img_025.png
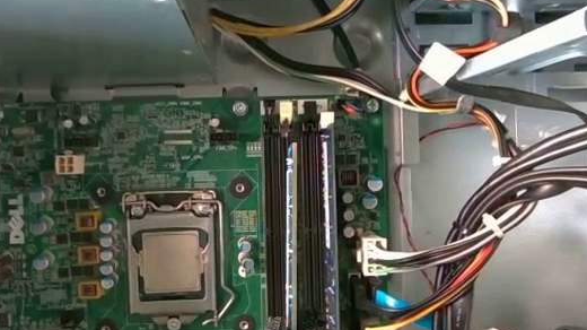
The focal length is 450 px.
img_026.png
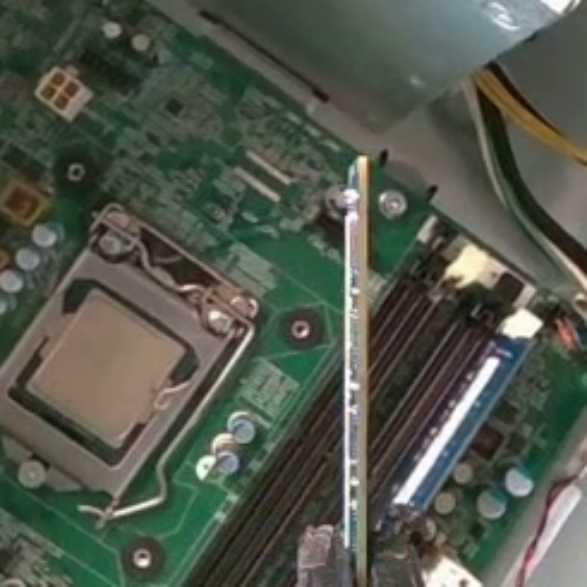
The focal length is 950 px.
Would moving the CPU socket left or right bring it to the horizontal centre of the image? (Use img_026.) right
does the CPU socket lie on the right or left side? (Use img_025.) left
